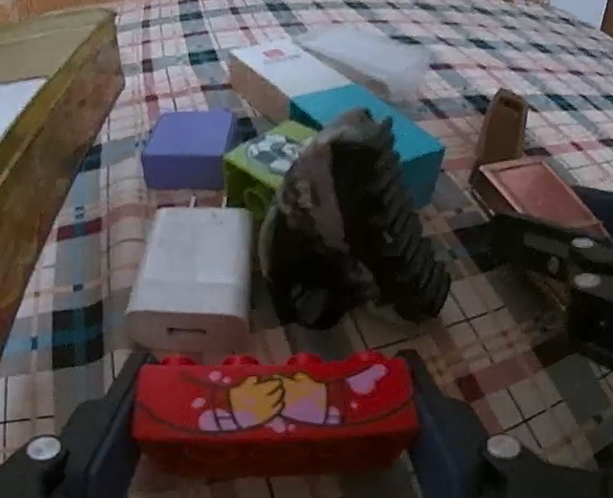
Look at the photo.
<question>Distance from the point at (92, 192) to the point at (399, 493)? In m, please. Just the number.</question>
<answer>0.175</answer>
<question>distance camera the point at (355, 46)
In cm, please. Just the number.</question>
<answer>26.7</answer>
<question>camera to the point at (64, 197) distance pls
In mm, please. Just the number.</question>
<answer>186</answer>
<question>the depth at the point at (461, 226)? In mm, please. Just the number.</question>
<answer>188</answer>
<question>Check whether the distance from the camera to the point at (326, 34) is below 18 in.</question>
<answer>yes</answer>
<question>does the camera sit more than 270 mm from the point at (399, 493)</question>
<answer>no</answer>
